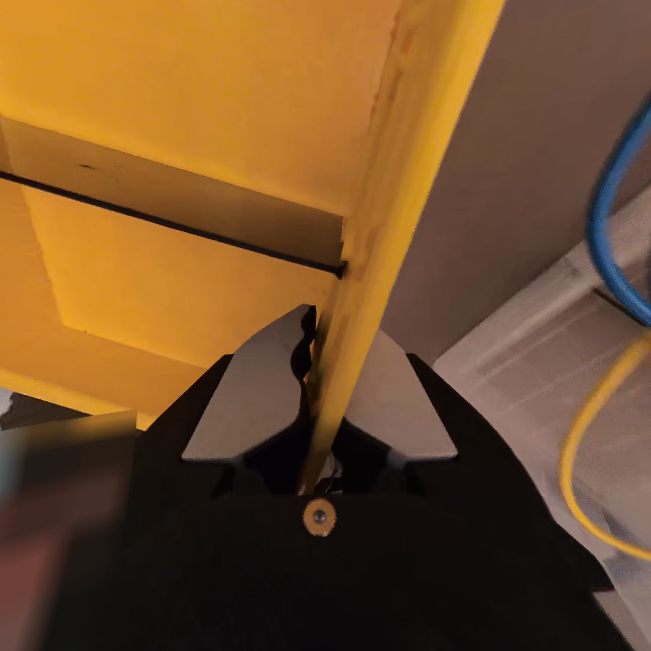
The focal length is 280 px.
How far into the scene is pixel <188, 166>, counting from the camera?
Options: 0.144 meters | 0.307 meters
0.144 meters

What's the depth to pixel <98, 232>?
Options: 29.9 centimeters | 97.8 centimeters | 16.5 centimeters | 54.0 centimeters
16.5 centimeters

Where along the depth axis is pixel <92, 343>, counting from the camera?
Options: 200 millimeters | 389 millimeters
200 millimeters

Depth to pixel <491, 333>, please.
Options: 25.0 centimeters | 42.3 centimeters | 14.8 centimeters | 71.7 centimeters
25.0 centimeters

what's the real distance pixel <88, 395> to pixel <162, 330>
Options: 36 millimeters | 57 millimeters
57 millimeters

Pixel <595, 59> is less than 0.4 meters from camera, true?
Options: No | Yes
Yes

